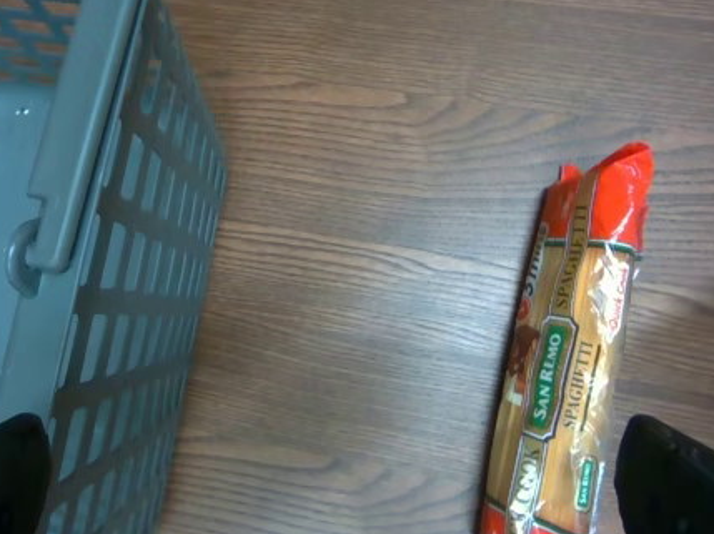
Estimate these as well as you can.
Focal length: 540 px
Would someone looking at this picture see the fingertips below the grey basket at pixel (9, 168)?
Yes.

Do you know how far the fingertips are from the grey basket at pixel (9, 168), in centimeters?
Distance is 44.7 centimeters.

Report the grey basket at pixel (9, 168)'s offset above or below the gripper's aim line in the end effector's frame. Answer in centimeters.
You'd move 5.9 centimeters down.

